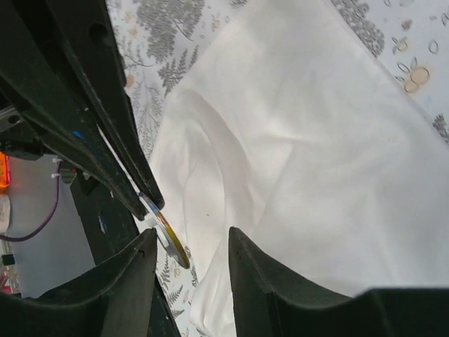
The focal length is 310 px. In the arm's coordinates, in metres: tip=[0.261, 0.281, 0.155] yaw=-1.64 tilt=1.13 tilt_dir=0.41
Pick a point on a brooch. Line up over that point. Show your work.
Brooch: pixel (166, 230)
Where the gripper would land: (192, 234)
Offset right in the image ≈ 0.003 m
Offset up in the image ≈ 0.002 m
Image right, in the arm's axes = (cos(yaw), sin(yaw)) = (cos(-1.64), sin(-1.64)) = (-0.069, -0.998)
Image up, in the arm's axes = (-sin(yaw), cos(yaw)) = (0.998, -0.069)
Move = offset right × image right + offset up × image up = 0.003 × (-0.069, -0.998) + 0.002 × (0.998, -0.069) = (0.002, -0.003) m
Target = tip + move = (0.261, 0.281) + (0.002, -0.003) = (0.263, 0.278) m
Length of the move = √(0.002² + (-0.003)²) = 0.004 m
Lined up before moving (within 0.02 m)? 0.004 < 0.02, so yes
